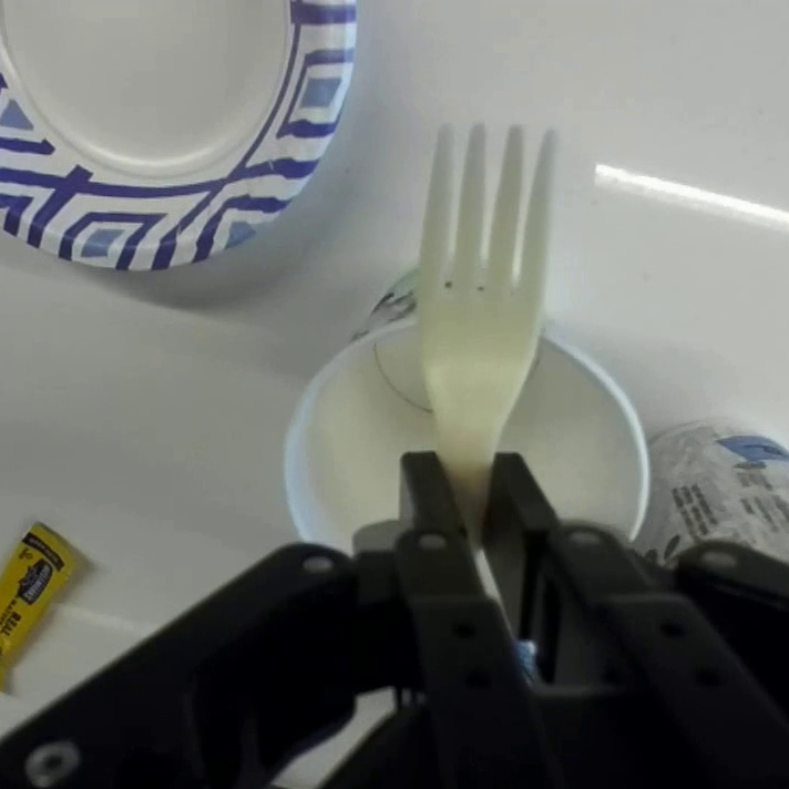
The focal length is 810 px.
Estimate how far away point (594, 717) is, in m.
0.092
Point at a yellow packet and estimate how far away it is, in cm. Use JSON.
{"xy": [42, 566], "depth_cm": 36.5}
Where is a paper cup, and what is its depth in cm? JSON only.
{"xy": [332, 494], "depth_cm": 21.1}
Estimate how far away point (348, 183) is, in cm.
28.2
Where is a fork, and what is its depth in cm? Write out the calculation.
Pixel: (480, 291)
Opposite edges: (421, 329), (538, 339)
Size in pixels = √((538 − 421)² + (339 − 329)²) = 117 px
Actual size ≈ 2.3 cm
Depth = focal length × actual size ÷ size in pixels = 810 × 2.3 ÷ 117 = 15.9 cm
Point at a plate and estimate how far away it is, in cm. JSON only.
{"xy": [121, 120], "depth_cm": 28.0}
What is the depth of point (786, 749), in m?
0.076
